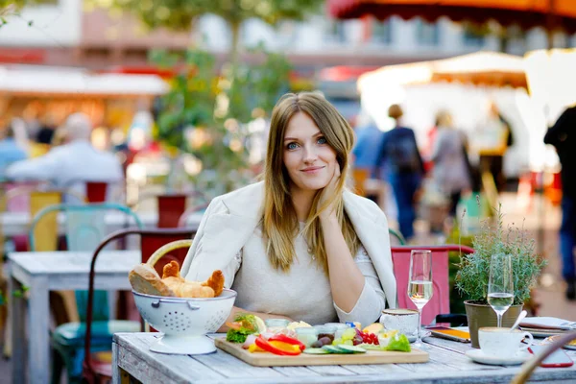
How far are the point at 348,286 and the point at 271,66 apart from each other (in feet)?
25.3

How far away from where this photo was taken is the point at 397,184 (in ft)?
42.7

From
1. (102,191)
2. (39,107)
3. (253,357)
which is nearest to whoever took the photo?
(253,357)

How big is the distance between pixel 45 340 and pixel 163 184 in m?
7.01

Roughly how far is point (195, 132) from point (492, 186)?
18.4ft

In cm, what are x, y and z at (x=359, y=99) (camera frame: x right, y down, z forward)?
(212, -275, 3006)

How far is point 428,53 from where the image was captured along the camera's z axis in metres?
34.6

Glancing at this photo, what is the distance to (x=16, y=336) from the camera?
204 inches

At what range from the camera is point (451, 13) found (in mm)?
10039

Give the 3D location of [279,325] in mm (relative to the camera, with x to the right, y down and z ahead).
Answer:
(-23, 375, 2836)

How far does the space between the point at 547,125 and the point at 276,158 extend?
6193mm

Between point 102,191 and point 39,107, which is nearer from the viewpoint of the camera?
point 102,191

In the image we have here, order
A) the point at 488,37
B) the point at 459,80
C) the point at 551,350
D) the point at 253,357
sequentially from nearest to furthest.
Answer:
the point at 551,350
the point at 253,357
the point at 459,80
the point at 488,37

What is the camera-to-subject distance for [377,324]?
2906 millimetres

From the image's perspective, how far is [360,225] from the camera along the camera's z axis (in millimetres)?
3506

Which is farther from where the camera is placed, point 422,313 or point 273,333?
point 422,313

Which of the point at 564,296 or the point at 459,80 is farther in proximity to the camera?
the point at 459,80

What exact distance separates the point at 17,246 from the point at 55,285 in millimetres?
2819

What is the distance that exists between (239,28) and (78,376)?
14.4 m

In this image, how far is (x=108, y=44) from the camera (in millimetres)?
27250

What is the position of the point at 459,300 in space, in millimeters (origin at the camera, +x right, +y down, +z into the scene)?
(830, 523, 4906)

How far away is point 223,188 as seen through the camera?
1013 centimetres

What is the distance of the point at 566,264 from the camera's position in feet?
29.9
